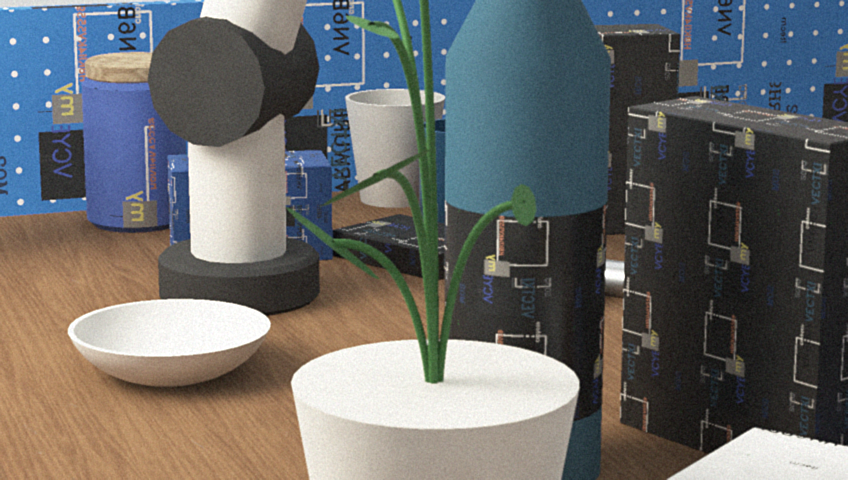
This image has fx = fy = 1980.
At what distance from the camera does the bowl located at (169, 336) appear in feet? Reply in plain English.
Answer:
Depth: 4.3 ft.
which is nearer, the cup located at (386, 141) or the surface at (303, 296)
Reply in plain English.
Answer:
That's the surface at (303, 296).
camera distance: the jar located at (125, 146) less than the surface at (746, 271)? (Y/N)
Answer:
N
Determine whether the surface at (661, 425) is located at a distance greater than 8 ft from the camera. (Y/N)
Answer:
N
